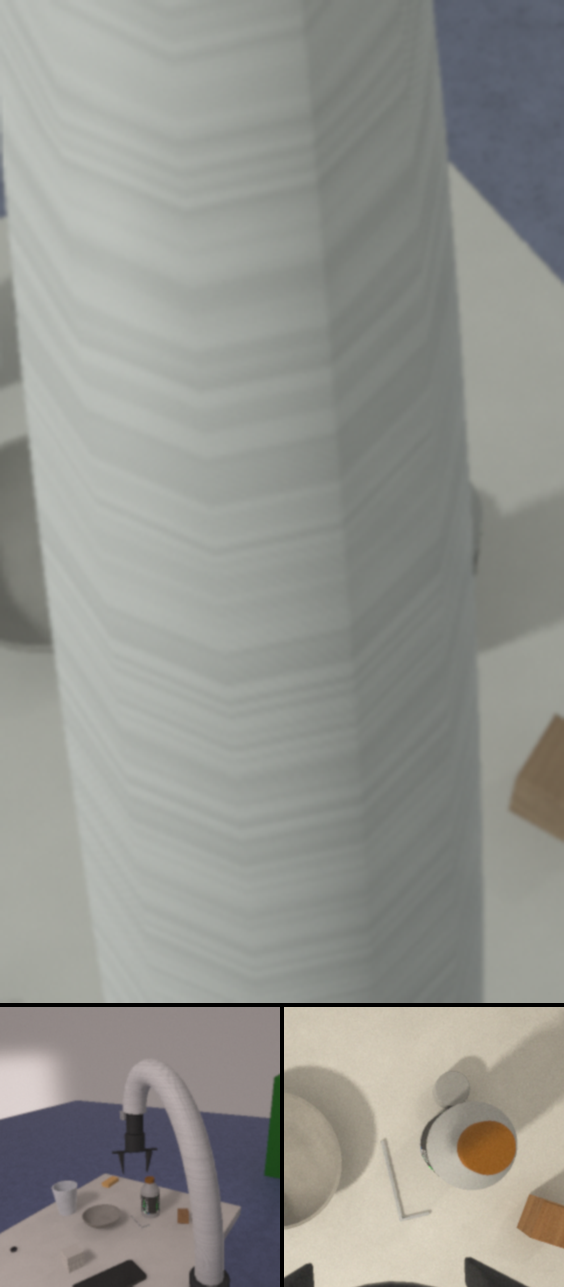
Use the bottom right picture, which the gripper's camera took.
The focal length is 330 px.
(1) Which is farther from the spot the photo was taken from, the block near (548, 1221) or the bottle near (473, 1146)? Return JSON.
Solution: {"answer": "block"}
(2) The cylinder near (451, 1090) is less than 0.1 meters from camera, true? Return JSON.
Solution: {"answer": false}
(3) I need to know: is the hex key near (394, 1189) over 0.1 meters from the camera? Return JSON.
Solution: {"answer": true}
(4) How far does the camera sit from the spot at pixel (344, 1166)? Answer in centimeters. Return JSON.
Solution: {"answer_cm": 30.2}
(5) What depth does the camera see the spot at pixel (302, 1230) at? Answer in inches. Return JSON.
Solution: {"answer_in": 11.8}
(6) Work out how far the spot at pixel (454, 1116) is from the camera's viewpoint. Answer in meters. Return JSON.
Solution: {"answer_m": 0.215}
